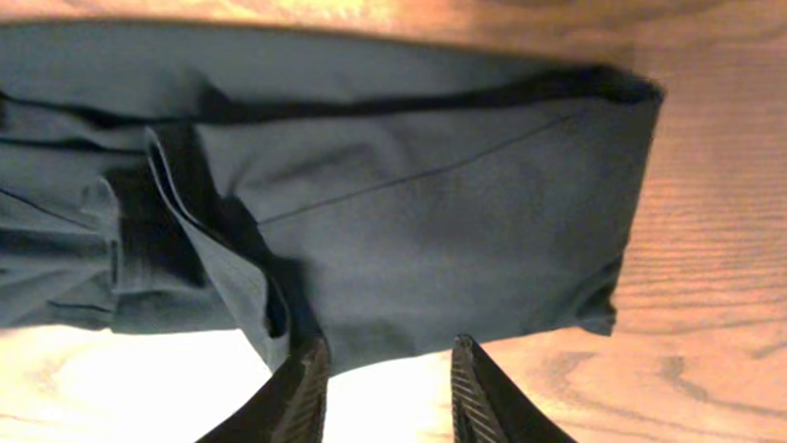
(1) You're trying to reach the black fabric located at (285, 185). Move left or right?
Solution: left
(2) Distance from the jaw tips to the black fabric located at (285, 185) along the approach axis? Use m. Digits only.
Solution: 0.120
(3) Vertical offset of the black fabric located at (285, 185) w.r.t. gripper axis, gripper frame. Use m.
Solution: up by 0.003
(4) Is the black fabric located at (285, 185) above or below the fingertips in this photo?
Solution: above
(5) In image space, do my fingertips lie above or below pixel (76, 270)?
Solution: below
